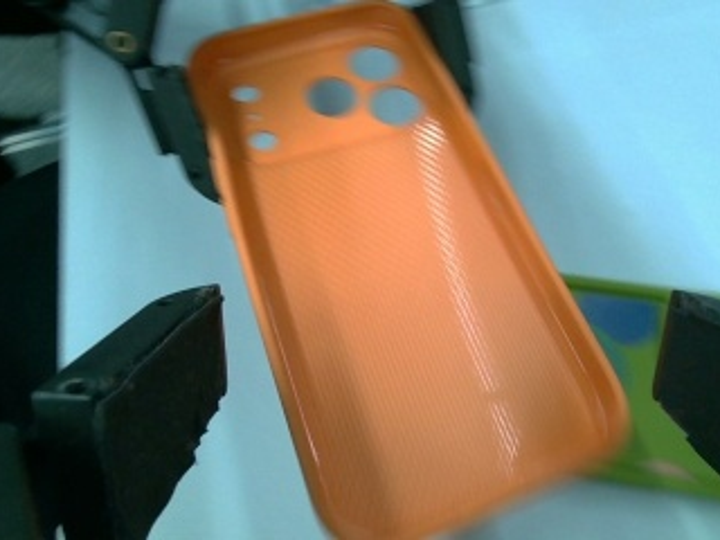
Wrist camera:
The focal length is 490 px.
What's the z-distance of the surface at 201,358 from the camera?
[A] 7.9 centimetres
[B] 12.1 centimetres
[C] 5.2 centimetres
-> A
Depth estimate for the surface at 640,73, please.
[A] 15.9 centimetres
[B] 62.2 centimetres
[C] 39.5 centimetres
[D] 25.1 centimetres
-> D
Need depth of the surface at 30,374 from the camera.
[A] 28.9 centimetres
[B] 17.8 centimetres
-> A
In the actual world, the surface at 30,374 is how far from the surface at 149,322?
[A] 12.6 centimetres
[B] 27.1 centimetres
-> B
How much further from the lens than the surface at 149,322 is the surface at 235,399?
[A] 12.2 centimetres
[B] 21.6 centimetres
-> A
What distance is the surface at 469,181 from the camera at?
[A] 15.1 centimetres
[B] 30.5 centimetres
[C] 21.5 centimetres
-> A
what depth is the surface at 597,163 at
[A] 22.8 centimetres
[B] 45.5 centimetres
-> A
